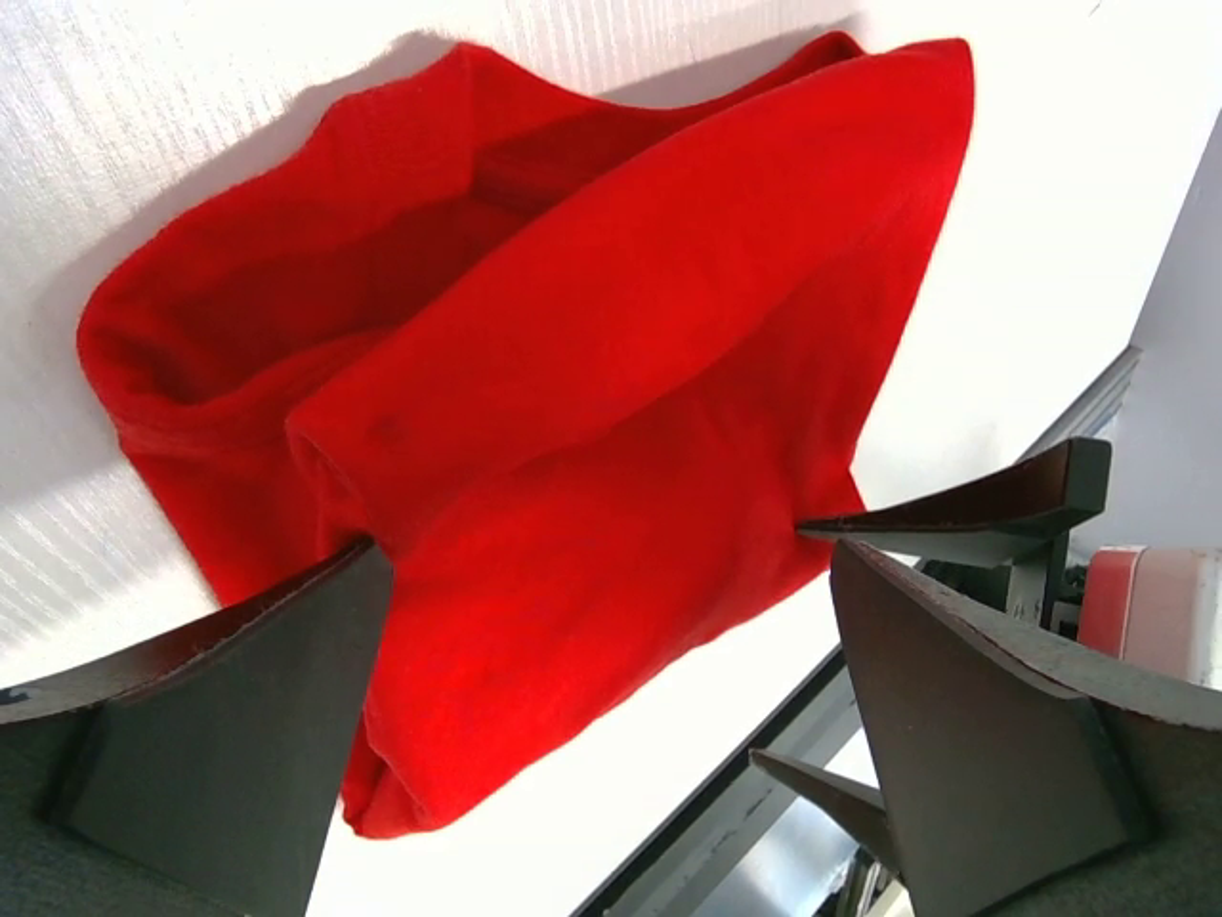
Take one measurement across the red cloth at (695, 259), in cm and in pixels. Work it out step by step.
True size ≈ 25.1 cm
Edge pixels: (213, 584), (970, 74)
Size in pixels = √((970 − 213)² + (584 − 74)²) = 913 px
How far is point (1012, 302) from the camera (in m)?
0.436
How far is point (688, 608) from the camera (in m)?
0.235
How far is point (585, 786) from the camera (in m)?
0.347
